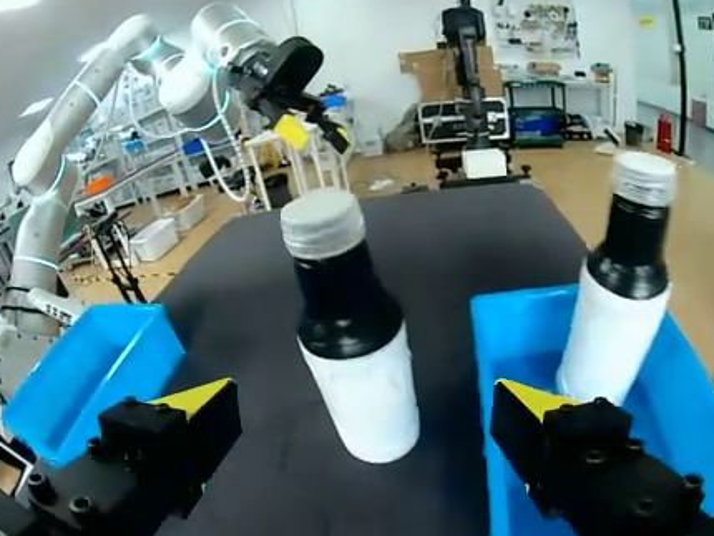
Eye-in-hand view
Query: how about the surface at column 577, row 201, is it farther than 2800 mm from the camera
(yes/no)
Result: no
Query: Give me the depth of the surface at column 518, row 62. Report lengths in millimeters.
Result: Maybe 3353 mm.
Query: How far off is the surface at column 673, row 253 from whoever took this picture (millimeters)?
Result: Approximately 1401 mm.
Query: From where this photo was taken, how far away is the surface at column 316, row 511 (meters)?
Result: Maybe 0.212 m.
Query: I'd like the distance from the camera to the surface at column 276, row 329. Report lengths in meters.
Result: Roughly 0.414 m.
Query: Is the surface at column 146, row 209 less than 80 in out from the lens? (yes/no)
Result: no
